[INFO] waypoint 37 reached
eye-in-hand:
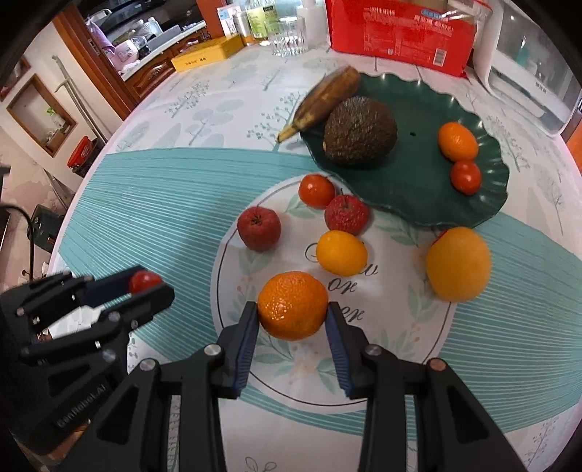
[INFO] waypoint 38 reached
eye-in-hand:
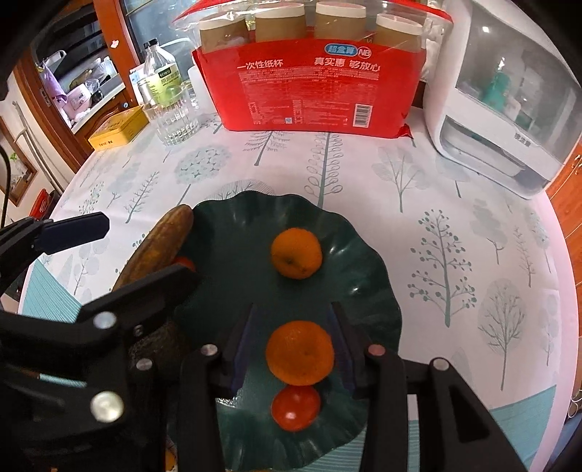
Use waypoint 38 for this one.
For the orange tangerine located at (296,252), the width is 1.6 inches.
